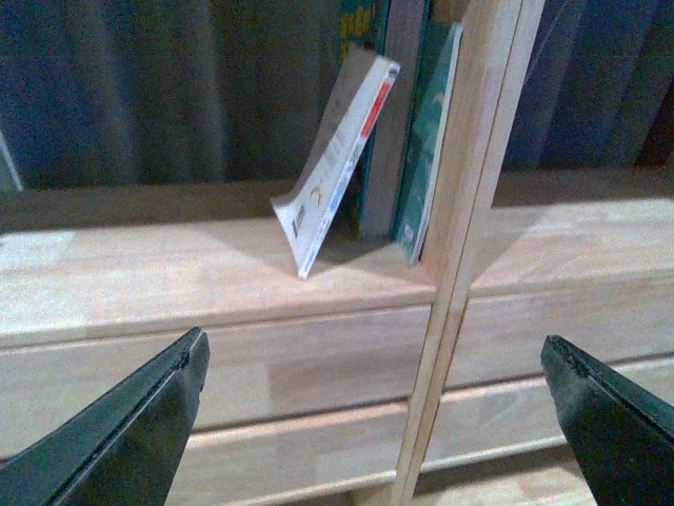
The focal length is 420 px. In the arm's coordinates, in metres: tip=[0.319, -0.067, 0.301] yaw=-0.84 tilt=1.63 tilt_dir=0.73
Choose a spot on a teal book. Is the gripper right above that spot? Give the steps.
Teal book: pixel (427, 148)
Spot straight below the gripper: below the picture
Offset right in the picture: about 0.078 m
Offset up in the picture: about 0.313 m
Picture right, in the arm's axes = (cos(yaw), sin(yaw)) = (cos(-0.84), sin(-0.84)) = (0.667, -0.745)
Picture up, in the arm's axes = (-sin(yaw), cos(yaw)) = (0.745, 0.667)
Move = offset right * picture right + offset up * picture up = 0.078 * (0.667, -0.745) + 0.313 * (0.745, 0.667) = (0.285, 0.151) m
Target = tip + move = (0.319, -0.067) + (0.285, 0.151) = (0.604, 0.084) m
Length of the move = sqrt(0.285^2 + 0.151^2) = 0.323 m
Lined up (within 0.02 m)? 0.323 >= 0.02, so no
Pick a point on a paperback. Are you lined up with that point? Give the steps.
Paperback: pixel (337, 170)
Spot straight below the gripper: below the picture
Offset right in the picture: about -0.006 m
Offset up in the picture: about 0.295 m
Picture right, in the arm's axes = (cos(yaw), sin(yaw)) = (cos(-0.84), sin(-0.84)) = (0.667, -0.745)
Picture up, in the arm's axes = (-sin(yaw), cos(yaw)) = (0.745, 0.667)
Move = offset right * picture right + offset up * picture up = -0.006 * (0.667, -0.745) + 0.295 * (0.745, 0.667) = (0.216, 0.201) m
Target = tip + move = (0.319, -0.067) + (0.216, 0.201) = (0.535, 0.134) m
Length of the move = sqrt(0.216^2 + 0.201^2) = 0.295 m
Lined up (within 0.02 m)? 0.295 >= 0.02, so no
